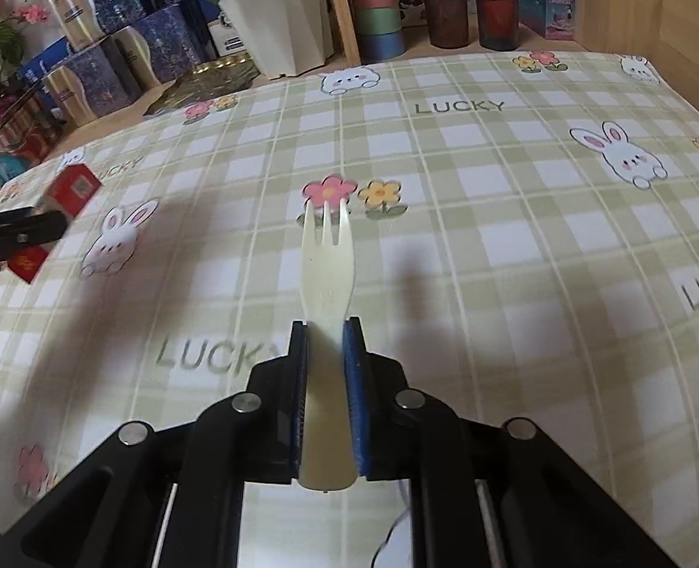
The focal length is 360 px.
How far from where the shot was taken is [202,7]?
1.760ft

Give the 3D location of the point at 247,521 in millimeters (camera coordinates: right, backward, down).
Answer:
(-47, -146, 119)

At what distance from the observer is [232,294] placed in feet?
0.749

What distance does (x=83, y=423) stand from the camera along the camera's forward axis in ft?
0.605

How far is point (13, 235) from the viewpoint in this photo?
141 millimetres

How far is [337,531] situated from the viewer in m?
0.140

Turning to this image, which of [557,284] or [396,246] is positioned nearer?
[557,284]

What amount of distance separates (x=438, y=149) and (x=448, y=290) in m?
0.136

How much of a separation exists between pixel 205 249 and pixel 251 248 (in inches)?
1.53

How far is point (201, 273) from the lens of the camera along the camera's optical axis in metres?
0.244

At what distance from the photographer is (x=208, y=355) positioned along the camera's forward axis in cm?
20.5

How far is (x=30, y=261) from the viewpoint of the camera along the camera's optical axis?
0.166 metres

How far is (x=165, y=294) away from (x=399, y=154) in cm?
21.3

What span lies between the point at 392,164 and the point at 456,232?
8.7cm

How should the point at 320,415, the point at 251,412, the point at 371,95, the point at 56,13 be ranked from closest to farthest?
the point at 251,412, the point at 320,415, the point at 371,95, the point at 56,13

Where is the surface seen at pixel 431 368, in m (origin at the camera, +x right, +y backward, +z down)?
(0.042, -0.181, 0.044)

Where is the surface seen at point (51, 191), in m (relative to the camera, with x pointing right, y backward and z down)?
(-0.206, -0.183, -0.058)

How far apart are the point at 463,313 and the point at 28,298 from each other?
1.305 ft

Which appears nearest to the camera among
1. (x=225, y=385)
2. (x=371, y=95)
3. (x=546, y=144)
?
(x=225, y=385)

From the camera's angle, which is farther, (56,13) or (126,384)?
(56,13)

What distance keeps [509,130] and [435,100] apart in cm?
8.8

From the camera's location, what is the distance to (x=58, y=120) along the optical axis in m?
0.631

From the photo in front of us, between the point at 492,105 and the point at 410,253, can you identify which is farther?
the point at 492,105
